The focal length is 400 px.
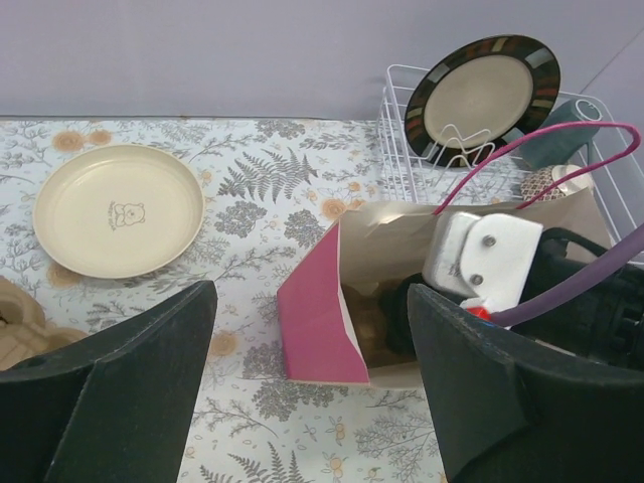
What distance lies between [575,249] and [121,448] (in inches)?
10.99

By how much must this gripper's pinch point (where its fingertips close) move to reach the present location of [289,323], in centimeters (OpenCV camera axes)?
(-2.6, 6.7, 28.1)

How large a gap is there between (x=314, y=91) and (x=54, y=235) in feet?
1.401

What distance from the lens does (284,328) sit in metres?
0.459

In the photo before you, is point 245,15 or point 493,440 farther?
point 245,15

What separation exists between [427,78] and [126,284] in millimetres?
474

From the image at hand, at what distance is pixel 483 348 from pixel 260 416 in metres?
0.402

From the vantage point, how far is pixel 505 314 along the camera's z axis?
170mm

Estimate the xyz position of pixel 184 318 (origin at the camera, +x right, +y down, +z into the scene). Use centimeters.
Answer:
(-3.8, 2.2, 11.6)

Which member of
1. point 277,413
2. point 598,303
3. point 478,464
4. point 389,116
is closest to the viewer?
point 478,464

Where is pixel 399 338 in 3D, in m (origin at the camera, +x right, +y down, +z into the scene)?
(0.094, 0.102, 0.430)

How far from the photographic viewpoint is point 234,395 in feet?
1.446

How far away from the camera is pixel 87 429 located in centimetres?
6.7

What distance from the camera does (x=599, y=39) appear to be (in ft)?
2.190

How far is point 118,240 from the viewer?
19.26 inches

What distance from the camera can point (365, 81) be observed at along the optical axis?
2.101ft

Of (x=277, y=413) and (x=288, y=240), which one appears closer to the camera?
(x=277, y=413)

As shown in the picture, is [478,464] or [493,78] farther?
[493,78]

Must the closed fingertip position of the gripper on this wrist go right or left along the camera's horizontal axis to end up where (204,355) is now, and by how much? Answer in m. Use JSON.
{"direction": "left", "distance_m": 0.037}

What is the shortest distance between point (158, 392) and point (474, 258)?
154 millimetres

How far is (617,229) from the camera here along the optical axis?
0.716 meters

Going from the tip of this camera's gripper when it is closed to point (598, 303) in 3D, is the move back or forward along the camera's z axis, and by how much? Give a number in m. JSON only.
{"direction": "forward", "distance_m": 0.068}

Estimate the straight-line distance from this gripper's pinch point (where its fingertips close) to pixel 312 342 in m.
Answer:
0.218

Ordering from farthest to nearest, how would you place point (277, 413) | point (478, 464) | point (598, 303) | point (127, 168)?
point (127, 168)
point (277, 413)
point (598, 303)
point (478, 464)

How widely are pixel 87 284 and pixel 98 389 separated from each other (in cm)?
45.4

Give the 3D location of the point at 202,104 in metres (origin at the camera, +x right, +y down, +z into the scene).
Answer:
(-0.175, -0.221, 0.616)

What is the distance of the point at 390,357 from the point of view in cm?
45.3
